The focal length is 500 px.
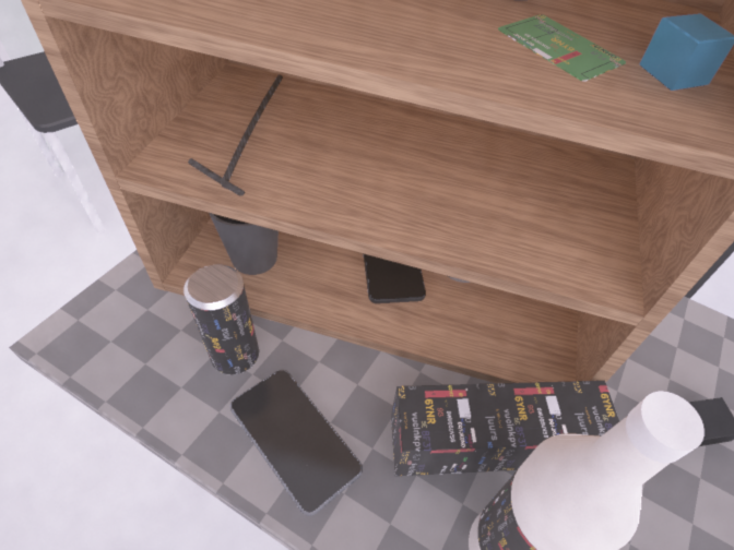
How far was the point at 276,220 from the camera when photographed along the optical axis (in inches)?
18.64

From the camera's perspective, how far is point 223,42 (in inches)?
13.74

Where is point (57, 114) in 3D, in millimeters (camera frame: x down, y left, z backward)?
(-483, 925, -1582)

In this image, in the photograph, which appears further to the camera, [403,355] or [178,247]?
[178,247]

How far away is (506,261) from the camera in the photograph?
45.4cm

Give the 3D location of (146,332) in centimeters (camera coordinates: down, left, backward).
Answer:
(6.6, 25.2, -59.9)

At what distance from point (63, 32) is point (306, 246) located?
1.133ft

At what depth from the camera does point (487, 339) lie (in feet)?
1.948

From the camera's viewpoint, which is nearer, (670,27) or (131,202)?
(670,27)

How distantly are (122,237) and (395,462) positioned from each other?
5.579 ft

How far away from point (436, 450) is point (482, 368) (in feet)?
0.480

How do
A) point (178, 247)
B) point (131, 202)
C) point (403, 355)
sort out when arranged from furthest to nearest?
1. point (178, 247)
2. point (403, 355)
3. point (131, 202)

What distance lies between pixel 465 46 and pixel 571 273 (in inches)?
8.62

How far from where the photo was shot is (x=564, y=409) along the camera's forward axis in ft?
1.573

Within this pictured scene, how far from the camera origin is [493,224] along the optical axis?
483mm

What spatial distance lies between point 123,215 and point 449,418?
38.9cm

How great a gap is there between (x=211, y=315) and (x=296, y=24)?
26.0 centimetres

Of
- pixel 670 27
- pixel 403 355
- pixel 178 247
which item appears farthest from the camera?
pixel 178 247

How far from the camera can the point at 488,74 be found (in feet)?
1.113

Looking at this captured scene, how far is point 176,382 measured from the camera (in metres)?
0.561

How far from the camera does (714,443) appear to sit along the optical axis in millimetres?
535

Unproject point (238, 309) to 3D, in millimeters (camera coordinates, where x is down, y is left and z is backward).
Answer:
(33, 121, -488)
